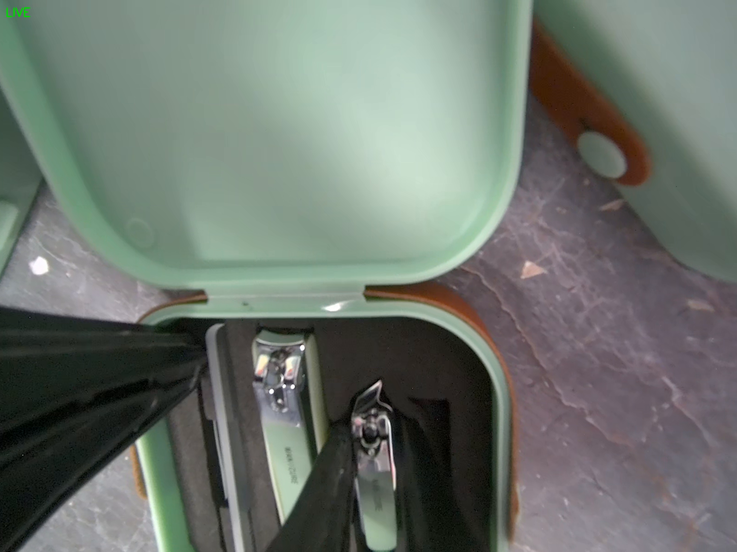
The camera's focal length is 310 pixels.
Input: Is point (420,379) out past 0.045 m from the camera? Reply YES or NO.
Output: YES
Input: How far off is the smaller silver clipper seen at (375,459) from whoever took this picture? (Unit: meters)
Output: Roughly 0.090 m
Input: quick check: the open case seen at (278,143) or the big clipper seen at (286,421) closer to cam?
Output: The open case
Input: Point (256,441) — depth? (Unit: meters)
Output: Roughly 0.102 m
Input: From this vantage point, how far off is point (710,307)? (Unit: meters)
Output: Roughly 0.073 m
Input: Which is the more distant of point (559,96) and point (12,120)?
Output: Point (12,120)
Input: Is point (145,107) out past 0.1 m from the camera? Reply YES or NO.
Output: NO
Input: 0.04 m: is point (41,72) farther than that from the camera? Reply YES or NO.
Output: YES
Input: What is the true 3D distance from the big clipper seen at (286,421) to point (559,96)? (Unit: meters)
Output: Roughly 0.101 m
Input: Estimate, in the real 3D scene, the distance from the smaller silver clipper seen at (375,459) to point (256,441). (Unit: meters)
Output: Roughly 0.040 m
